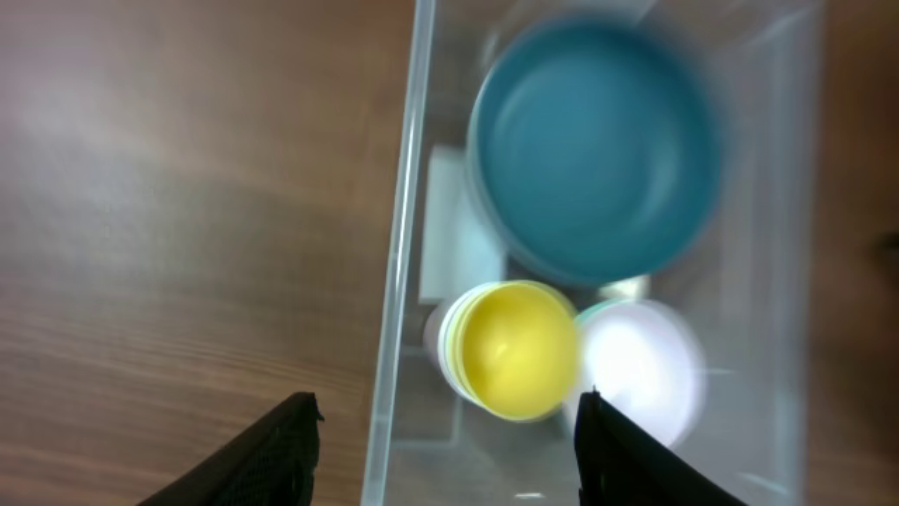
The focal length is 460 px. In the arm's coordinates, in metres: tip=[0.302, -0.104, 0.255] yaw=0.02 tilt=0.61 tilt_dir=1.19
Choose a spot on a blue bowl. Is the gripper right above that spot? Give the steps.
Blue bowl: pixel (594, 142)
Spot straight below the gripper: (356, 329)
Offset right in the picture: about 0.182 m
Offset up in the picture: about 0.151 m
Picture right, in the arm's axes = (cos(yaw), sin(yaw)) = (cos(0.02), sin(0.02)) = (1.000, 0.020)
Picture up, in the arm's axes = (-sin(yaw), cos(yaw)) = (-0.020, 1.000)
Move = offset right * picture right + offset up * picture up = 0.182 * (1.000, 0.020) + 0.151 * (-0.020, 1.000) = (0.179, 0.155) m
Goal = tip + move = (0.302, -0.104) + (0.179, 0.155) = (0.481, 0.051) m
Length of the move = sqrt(0.179^2 + 0.155^2) = 0.237 m
Lined up (within 0.02 m)? 0.237 >= 0.02, so no
